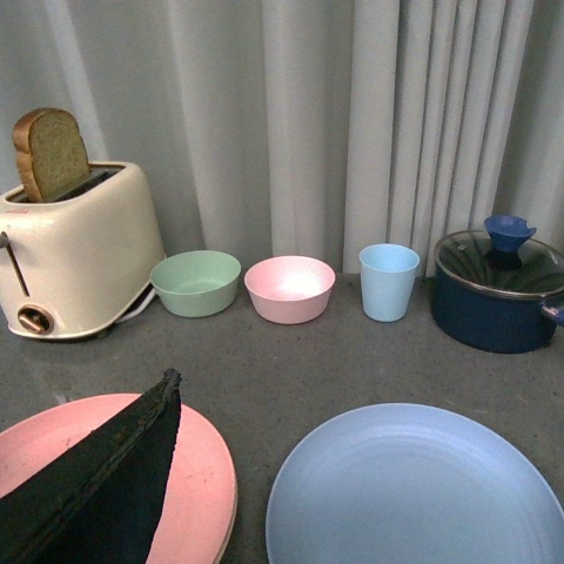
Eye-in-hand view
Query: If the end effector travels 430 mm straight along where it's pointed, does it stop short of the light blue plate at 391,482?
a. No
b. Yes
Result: a
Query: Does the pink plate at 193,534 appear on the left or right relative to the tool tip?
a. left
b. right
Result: a
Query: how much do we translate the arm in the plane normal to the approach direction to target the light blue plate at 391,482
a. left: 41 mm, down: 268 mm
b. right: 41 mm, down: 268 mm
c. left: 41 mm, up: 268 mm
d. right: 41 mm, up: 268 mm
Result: b
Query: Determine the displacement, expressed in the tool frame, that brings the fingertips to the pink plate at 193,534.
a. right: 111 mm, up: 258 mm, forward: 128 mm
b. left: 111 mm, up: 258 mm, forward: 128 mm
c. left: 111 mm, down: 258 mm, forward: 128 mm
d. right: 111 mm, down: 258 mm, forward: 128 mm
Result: c
